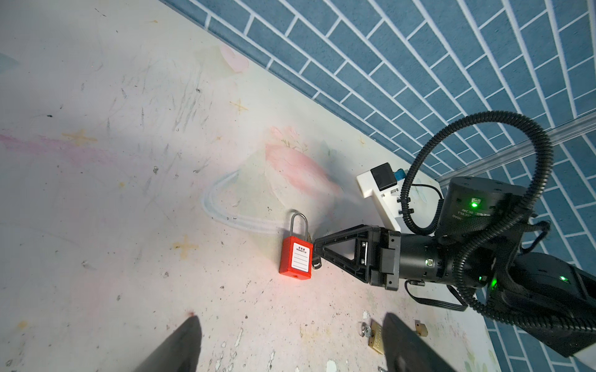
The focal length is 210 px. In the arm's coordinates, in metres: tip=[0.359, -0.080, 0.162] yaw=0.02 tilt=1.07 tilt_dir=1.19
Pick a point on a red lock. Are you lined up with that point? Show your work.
Red lock: at (296, 248)
Spot straight below the gripper: (197, 321)
Offset right in the picture ~ 0.105 m
Offset up in the picture ~ 0.078 m
Picture right, in the arm's axes = (cos(yaw), sin(yaw)) = (cos(0.02), sin(0.02)) = (1.000, 0.020)
Picture up, in the arm's axes = (-sin(yaw), cos(yaw)) = (-0.020, 1.000)
Move = offset right * picture right + offset up * picture up = 0.105 * (1.000, 0.020) + 0.078 * (-0.020, 1.000) = (0.103, 0.080) m
Target = tip + move = (0.359, -0.080) + (0.103, 0.080) = (0.462, 0.000) m
Distance to move = sqrt(0.103**2 + 0.080**2) = 0.130 m
Lined up (within 0.02 m)? 0.130 >= 0.02, so no
